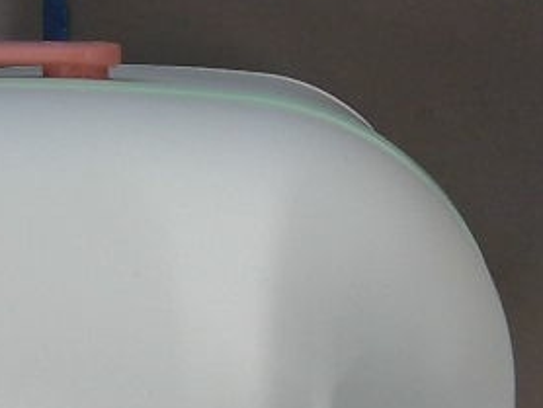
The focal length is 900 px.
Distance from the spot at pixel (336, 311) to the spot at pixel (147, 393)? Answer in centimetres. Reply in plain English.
The distance from the spot at pixel (147, 393) to the spot at pixel (336, 311) is 3.7 cm.
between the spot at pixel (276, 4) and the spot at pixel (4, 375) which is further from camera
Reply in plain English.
Comparing the spot at pixel (276, 4) with the spot at pixel (4, 375), the object at greater depth is the spot at pixel (276, 4).
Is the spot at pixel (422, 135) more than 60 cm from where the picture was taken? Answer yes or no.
No.
